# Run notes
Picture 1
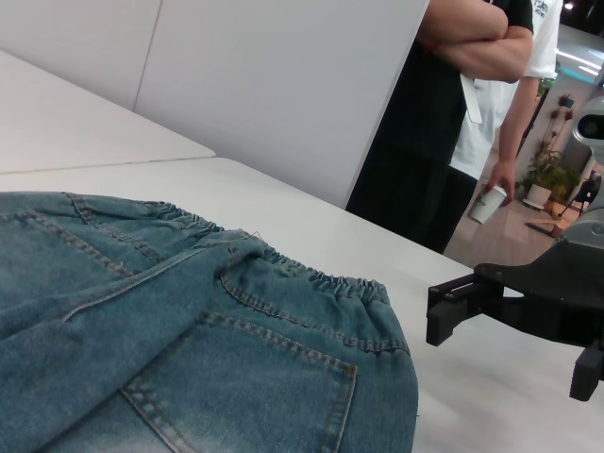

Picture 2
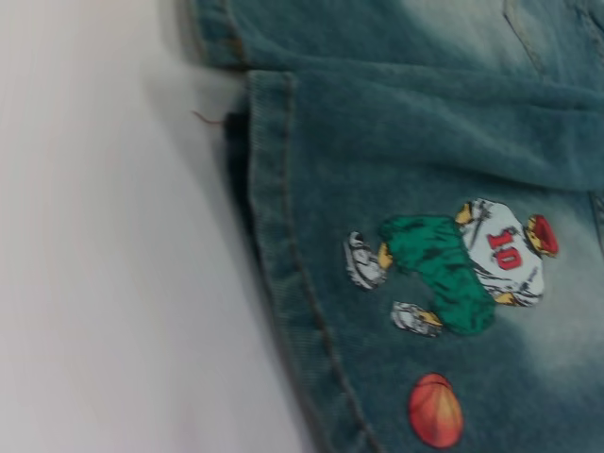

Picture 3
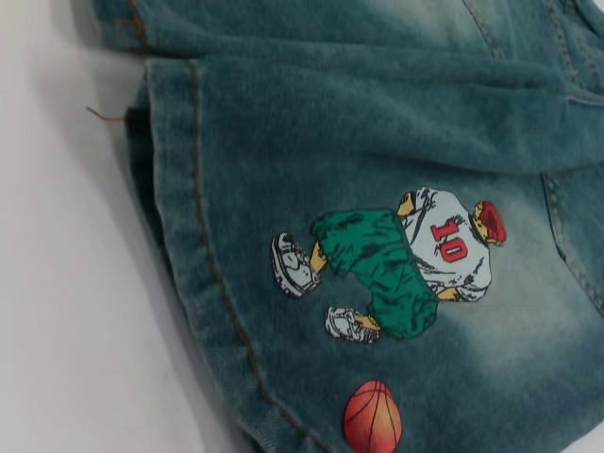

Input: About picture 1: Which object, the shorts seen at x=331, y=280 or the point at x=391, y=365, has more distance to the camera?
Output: shorts seen at x=331, y=280
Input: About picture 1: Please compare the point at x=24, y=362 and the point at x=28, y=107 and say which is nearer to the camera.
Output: point at x=24, y=362
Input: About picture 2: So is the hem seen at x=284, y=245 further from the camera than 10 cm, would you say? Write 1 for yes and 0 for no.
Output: 1
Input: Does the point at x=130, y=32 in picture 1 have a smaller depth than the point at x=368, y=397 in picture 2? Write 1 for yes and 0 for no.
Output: 0
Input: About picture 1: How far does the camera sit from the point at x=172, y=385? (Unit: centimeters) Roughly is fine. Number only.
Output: 30
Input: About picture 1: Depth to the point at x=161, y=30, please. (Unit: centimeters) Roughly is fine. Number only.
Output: 90
